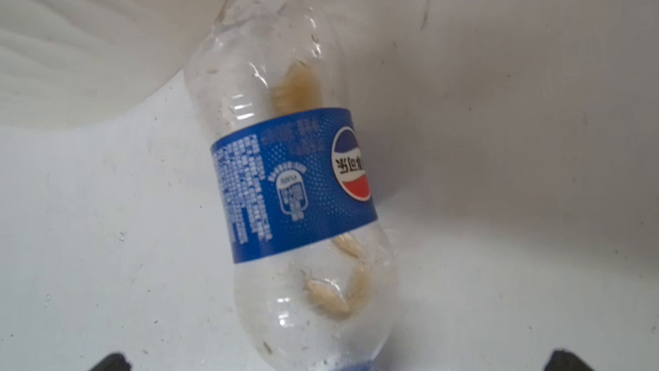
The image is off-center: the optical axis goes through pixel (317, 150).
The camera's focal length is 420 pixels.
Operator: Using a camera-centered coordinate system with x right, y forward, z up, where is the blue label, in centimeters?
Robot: (-1.3, 13.5, -1.2)
